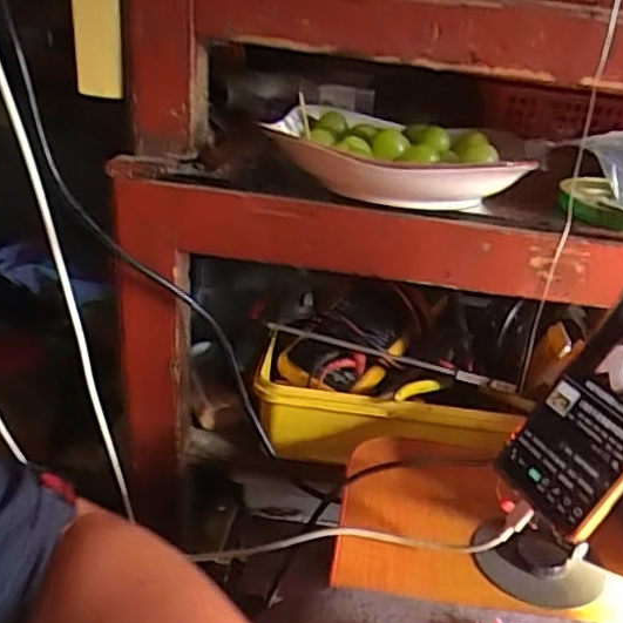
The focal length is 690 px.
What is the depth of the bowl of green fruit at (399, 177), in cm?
49.7
